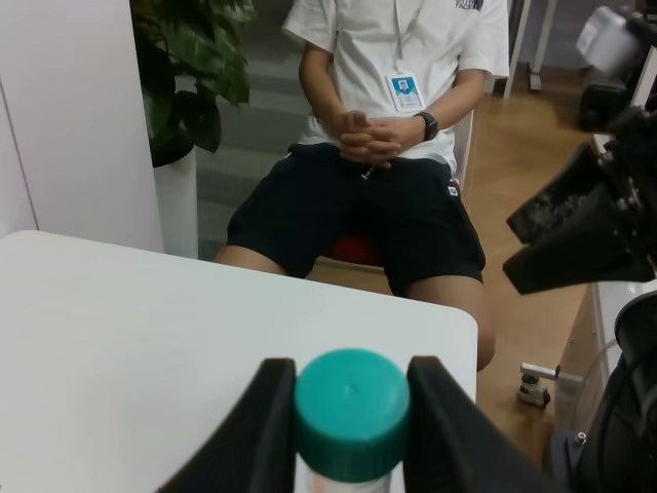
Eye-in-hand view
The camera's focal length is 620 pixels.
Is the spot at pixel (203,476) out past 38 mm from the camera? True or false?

True.

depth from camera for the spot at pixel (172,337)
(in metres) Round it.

0.62 m.

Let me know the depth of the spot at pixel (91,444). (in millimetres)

512 mm.

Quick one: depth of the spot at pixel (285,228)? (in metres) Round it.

1.10 m.

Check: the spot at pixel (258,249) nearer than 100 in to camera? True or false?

True.

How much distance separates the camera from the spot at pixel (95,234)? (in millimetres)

903 mm.

